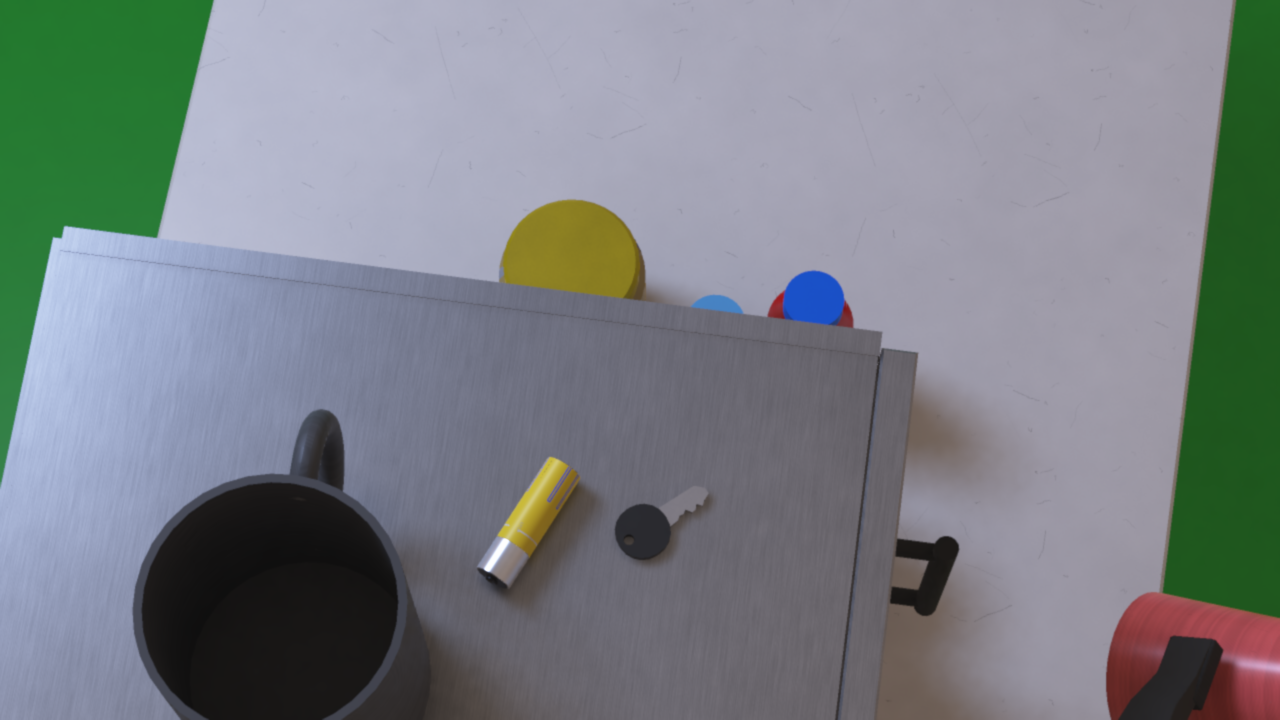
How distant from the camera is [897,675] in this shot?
1553mm

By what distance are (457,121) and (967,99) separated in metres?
0.281

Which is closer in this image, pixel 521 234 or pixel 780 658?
pixel 780 658

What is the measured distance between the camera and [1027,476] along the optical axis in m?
1.586

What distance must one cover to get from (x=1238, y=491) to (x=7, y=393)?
103.7 centimetres

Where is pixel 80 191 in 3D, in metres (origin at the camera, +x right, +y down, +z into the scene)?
(-0.483, -0.145, 2.588)

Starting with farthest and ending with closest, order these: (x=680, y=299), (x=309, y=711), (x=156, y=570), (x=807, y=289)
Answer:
1. (x=680, y=299)
2. (x=807, y=289)
3. (x=309, y=711)
4. (x=156, y=570)

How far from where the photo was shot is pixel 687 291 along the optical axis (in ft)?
5.309

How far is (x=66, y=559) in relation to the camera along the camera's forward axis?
111.2cm

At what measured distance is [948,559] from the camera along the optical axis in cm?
128.8

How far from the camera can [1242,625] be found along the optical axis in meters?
1.231

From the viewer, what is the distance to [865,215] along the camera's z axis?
163.1 centimetres

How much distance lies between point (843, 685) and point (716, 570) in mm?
63

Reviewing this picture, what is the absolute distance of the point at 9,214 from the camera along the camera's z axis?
101.64 inches

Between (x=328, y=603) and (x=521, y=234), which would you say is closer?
(x=328, y=603)

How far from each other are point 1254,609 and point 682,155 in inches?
39.79

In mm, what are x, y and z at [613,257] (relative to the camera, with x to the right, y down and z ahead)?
(-13, -52, 1515)
